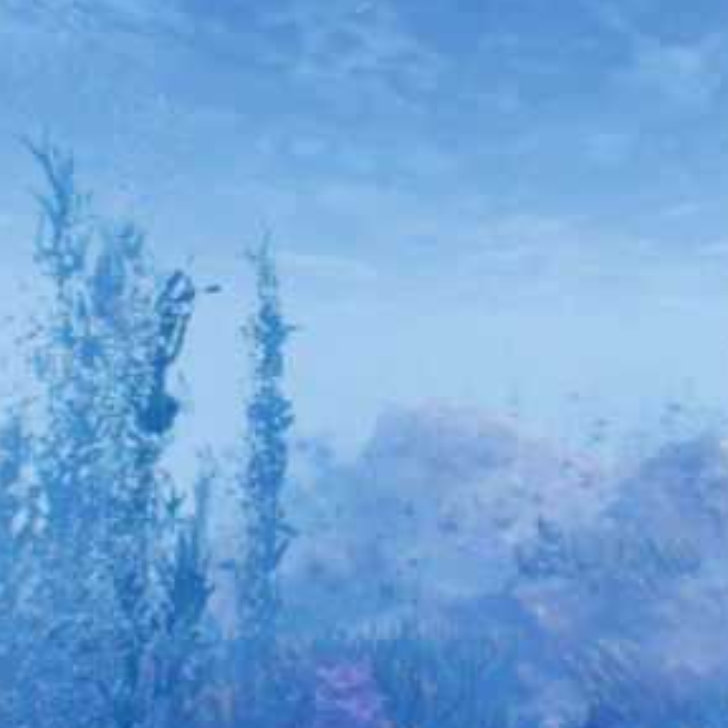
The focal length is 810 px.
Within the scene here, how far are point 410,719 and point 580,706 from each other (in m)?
2.71

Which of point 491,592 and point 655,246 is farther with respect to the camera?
point 655,246

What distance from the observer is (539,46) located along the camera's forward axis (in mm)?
17090

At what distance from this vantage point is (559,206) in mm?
27909

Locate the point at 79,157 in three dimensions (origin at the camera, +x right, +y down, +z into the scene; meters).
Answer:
(-8.81, -6.37, 25.98)

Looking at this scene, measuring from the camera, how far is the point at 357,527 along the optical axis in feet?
78.3

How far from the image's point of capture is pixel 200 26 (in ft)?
56.5

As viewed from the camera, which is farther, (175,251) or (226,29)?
(175,251)

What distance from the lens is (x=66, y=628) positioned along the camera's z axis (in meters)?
12.2

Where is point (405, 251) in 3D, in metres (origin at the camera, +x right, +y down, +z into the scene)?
(1.93, -4.87, 35.82)

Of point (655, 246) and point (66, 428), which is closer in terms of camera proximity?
point (66, 428)

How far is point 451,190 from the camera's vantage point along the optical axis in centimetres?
2698

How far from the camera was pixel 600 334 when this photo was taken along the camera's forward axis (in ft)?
189

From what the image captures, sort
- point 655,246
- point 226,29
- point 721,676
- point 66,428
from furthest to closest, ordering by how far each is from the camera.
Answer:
point 655,246 → point 226,29 → point 66,428 → point 721,676

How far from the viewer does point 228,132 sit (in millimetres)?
23054

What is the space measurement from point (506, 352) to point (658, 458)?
57352 mm

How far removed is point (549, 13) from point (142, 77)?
9.72 metres

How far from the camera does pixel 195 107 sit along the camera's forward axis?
21427mm

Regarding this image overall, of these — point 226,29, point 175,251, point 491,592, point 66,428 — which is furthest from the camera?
point 175,251

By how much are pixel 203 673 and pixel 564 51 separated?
14.3 m

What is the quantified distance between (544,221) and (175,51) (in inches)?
624

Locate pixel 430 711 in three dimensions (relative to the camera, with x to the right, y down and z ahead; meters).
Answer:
(0.94, 4.75, 10.79)

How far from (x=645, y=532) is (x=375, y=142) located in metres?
14.2
